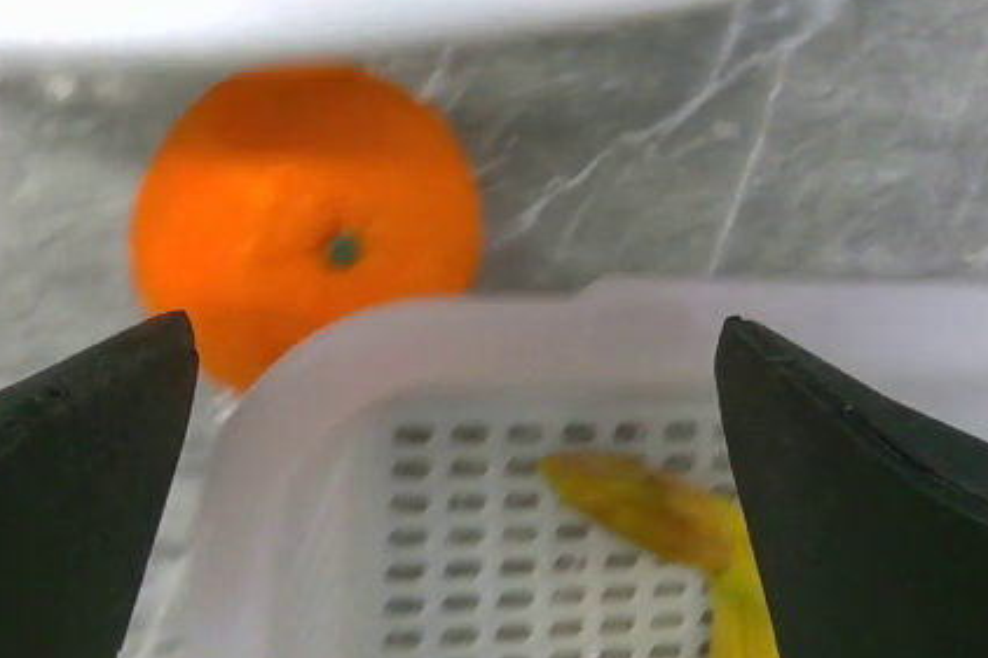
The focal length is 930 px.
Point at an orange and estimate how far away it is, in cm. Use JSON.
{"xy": [307, 197], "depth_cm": 17.8}
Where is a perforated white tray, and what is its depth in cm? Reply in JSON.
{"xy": [415, 628], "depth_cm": 25.6}
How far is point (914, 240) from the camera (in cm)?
29.2
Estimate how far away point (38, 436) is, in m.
0.099
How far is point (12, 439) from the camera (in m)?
0.094
